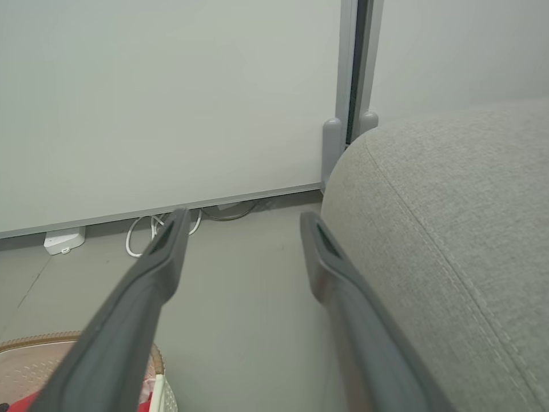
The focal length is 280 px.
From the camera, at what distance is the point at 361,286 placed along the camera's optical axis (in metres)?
0.075

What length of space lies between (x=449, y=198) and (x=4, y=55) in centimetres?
67.8

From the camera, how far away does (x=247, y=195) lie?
27.34 inches

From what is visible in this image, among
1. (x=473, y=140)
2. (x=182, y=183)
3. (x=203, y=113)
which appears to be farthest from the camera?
(x=182, y=183)

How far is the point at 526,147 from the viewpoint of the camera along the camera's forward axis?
0.242 m

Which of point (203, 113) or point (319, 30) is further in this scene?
point (203, 113)

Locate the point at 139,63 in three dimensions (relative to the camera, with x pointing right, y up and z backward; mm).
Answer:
(-241, 254, -470)

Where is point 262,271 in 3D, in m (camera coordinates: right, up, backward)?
(-0.028, -0.143, -0.610)

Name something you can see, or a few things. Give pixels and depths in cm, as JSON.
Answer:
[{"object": "pale wall panel", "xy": [140, 102], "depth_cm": 51.2}, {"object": "seat", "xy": [484, 229], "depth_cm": 19.3}]

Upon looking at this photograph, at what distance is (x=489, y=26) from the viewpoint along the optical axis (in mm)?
534

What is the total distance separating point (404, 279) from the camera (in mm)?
211

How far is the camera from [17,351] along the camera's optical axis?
1.110 feet

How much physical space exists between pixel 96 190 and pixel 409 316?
664 millimetres

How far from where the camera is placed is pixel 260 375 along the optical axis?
0.449 metres

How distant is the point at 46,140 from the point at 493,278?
2.337 feet

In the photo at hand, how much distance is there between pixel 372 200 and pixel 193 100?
411 millimetres

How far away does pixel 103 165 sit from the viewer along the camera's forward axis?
1.894ft

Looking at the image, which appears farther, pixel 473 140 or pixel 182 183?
pixel 182 183
